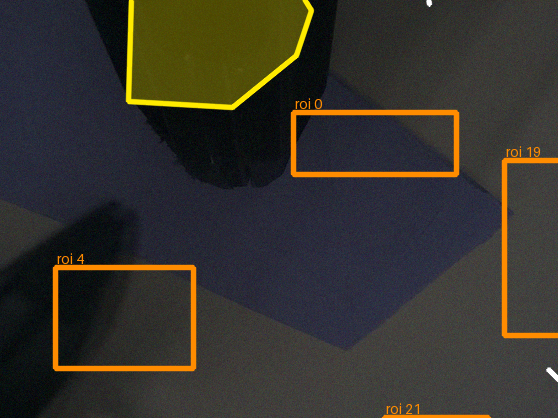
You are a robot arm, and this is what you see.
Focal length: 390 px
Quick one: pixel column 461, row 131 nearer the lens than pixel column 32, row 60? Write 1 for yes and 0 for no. 0
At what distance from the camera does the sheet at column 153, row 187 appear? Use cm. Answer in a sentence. It's 9.9 cm away.
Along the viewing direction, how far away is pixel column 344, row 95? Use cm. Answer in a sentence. Its depth is about 9.3 cm.
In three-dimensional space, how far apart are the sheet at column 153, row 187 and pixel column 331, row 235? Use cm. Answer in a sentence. I get 5.1 cm.
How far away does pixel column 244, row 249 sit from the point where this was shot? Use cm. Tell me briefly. Roughly 11.3 cm from the viewpoint.
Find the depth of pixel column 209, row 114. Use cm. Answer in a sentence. The camera is 6.3 cm from pixel column 209, row 114.
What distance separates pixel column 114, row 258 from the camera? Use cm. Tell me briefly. Close to 9.6 cm.
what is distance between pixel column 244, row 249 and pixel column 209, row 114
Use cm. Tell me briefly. Approximately 5.7 cm.
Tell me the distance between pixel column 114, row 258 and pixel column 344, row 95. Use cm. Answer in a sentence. It comes to 6.9 cm.
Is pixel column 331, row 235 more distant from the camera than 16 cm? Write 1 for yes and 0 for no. 0
